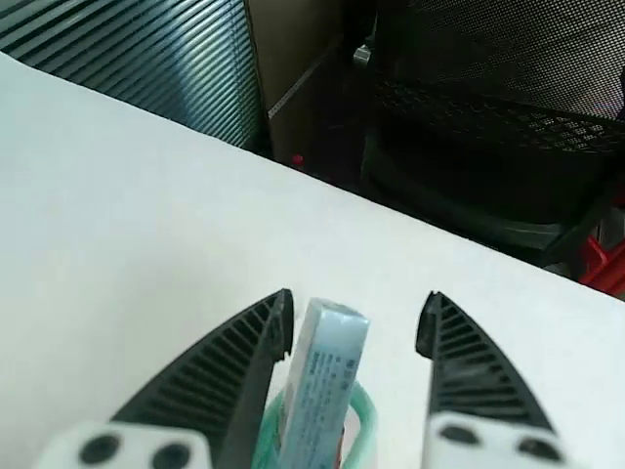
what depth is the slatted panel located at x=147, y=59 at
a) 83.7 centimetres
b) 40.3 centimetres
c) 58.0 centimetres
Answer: a
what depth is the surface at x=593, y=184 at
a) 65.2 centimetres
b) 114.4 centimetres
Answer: a
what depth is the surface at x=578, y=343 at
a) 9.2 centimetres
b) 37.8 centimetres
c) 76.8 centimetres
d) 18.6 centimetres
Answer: b
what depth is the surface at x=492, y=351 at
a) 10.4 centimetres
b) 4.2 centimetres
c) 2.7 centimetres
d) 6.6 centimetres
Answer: a
